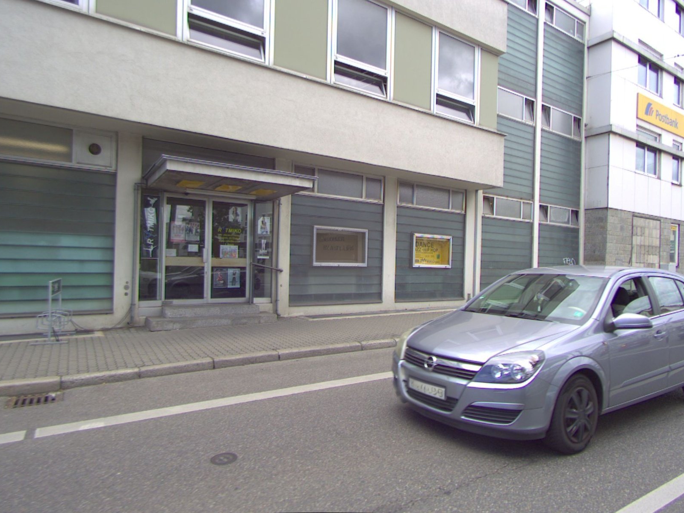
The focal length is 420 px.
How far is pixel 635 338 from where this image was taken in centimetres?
402

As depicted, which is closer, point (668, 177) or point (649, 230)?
point (649, 230)

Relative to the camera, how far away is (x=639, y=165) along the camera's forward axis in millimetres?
19053

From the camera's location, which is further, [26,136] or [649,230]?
[649,230]

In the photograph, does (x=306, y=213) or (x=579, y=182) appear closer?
(x=306, y=213)

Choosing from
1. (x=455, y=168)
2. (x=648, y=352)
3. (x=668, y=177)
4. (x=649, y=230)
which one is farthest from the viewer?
(x=668, y=177)

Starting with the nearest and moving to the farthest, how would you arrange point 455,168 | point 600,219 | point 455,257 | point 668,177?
point 455,168
point 455,257
point 600,219
point 668,177

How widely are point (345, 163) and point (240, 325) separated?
479 centimetres

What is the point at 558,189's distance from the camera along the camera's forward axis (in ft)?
56.1

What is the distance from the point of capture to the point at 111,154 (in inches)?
316

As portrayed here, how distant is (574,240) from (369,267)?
1061cm

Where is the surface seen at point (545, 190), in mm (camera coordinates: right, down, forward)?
(7824, -2461, 16541)

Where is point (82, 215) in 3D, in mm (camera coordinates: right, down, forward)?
(-4922, -752, 7798)

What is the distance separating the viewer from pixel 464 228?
13.8m

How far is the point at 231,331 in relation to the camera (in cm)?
778

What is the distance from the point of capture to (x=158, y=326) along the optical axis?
7.90m

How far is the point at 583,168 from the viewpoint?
1772cm

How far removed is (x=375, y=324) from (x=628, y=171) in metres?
15.3

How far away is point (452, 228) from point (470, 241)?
79 centimetres

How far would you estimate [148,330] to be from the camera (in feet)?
25.4

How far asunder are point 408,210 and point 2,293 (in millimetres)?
9669

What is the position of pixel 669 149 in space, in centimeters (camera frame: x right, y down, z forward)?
(1519, -477, 2015)

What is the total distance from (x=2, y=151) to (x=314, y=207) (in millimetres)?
6305
